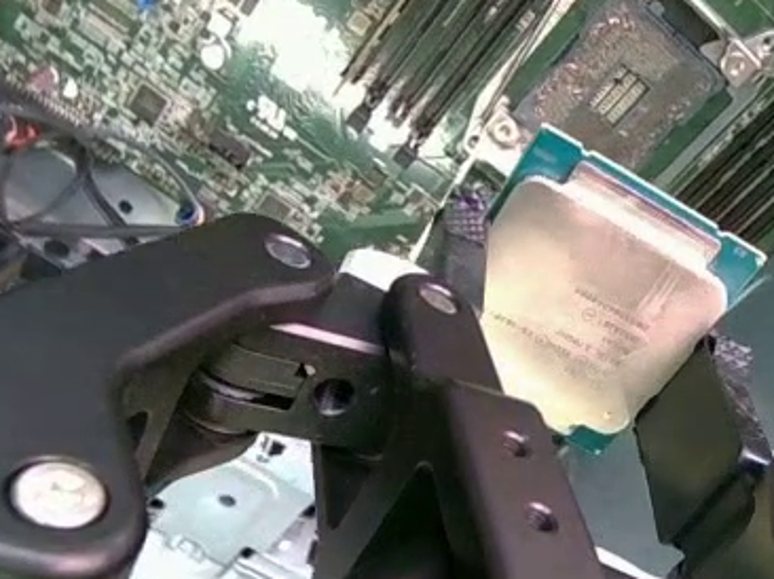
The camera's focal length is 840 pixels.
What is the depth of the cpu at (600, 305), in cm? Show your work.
True size: about 4.2 cm
Endpoints: (487, 235), (685, 358)
Size in pixels = sqrt((685 - 487)^2 + (358 - 235)^2) = 233 px
Distance from the camera = focal length * true size / size in pixels = 840 * 4.2 / 233 = 15.1 cm
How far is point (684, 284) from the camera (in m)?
0.14
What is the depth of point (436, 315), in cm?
10.7
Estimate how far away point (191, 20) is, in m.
0.29
